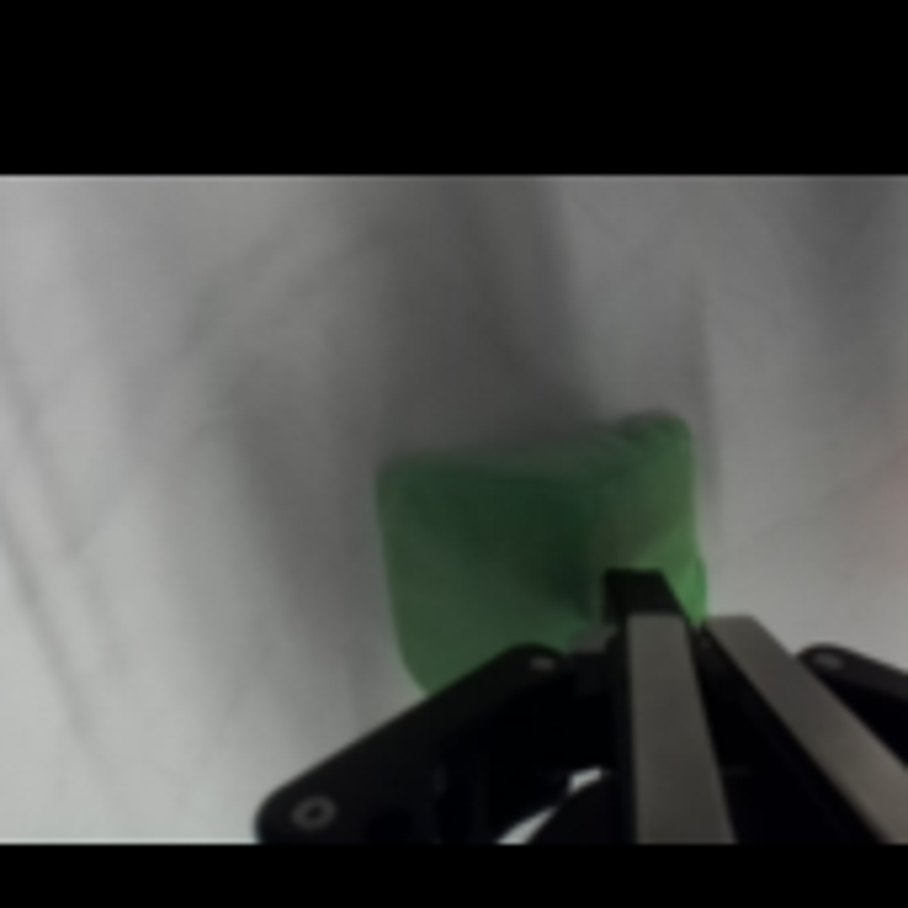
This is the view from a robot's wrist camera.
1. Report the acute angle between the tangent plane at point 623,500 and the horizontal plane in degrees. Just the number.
36
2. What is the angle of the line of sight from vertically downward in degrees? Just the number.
8
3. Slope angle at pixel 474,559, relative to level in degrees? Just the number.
30
